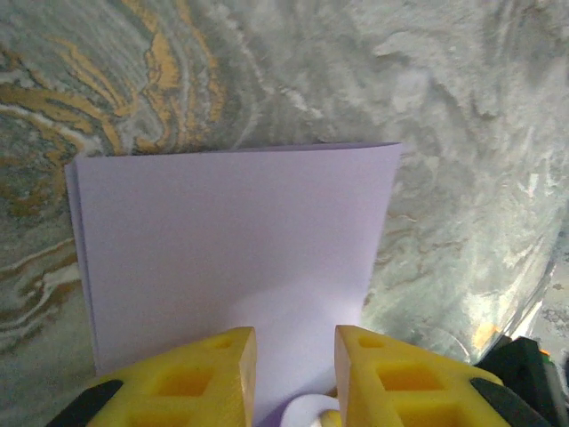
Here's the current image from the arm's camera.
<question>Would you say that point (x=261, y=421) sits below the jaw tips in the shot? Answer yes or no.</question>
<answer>Yes</answer>
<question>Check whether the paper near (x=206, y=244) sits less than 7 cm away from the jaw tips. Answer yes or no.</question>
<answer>Yes</answer>
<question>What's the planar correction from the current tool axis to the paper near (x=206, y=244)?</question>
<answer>2.2 cm left, 2.8 cm up</answer>
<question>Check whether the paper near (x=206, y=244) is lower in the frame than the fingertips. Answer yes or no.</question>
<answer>No</answer>
